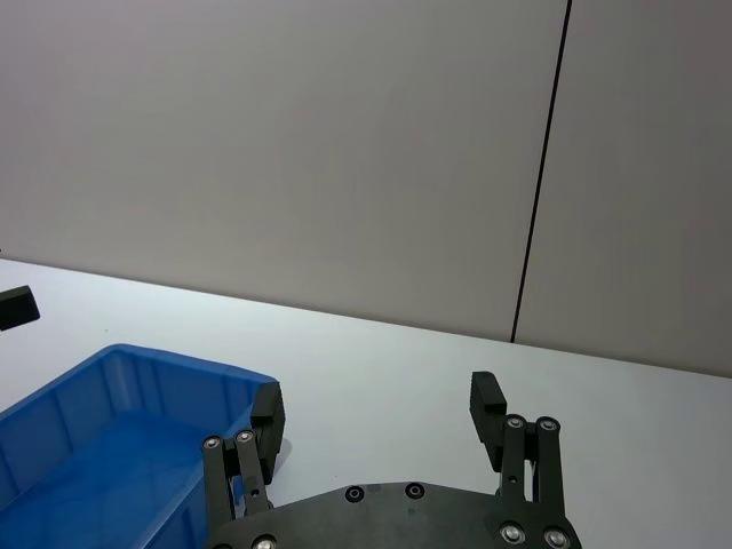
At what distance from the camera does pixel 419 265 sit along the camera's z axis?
1.909 feet

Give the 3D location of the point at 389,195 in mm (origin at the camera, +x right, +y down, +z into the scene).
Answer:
(31, -99, 557)

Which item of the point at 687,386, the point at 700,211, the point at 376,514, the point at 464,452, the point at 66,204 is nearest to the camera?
the point at 376,514

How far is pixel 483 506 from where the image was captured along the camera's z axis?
9.7 cm

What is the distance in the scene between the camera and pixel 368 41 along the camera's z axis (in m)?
0.498

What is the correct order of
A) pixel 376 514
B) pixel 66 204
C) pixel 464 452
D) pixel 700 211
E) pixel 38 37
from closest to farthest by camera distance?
1. pixel 376 514
2. pixel 464 452
3. pixel 700 211
4. pixel 38 37
5. pixel 66 204

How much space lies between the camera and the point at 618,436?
423mm

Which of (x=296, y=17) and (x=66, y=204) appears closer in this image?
(x=296, y=17)

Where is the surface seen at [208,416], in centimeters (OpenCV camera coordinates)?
(-14.2, 13.0, 41.0)

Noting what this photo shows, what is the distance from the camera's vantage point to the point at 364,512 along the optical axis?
0.320ft

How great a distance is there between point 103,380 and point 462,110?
454mm

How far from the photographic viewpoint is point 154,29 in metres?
0.560

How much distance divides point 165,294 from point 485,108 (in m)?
0.513

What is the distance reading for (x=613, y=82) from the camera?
1.456 feet

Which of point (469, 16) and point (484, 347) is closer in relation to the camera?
point (469, 16)

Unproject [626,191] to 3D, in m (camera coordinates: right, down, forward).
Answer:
(0.279, -0.089, 0.476)

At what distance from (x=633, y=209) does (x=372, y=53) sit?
0.333 meters

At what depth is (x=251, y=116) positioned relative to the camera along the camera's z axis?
56.9 centimetres

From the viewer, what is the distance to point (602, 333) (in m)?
0.542

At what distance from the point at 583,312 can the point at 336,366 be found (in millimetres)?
303

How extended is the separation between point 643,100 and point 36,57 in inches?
30.07

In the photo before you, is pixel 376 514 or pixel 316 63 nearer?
pixel 376 514

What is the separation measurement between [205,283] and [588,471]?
557mm
